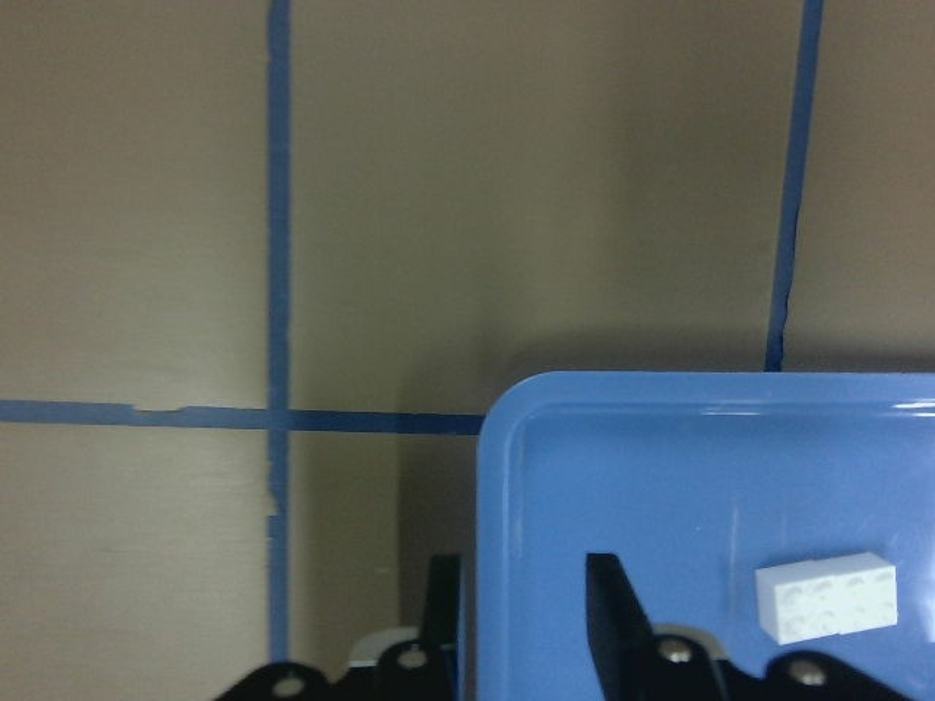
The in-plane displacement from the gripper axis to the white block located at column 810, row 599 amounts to 15 cm right and 8 cm down.
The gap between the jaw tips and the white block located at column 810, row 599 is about 24 cm.
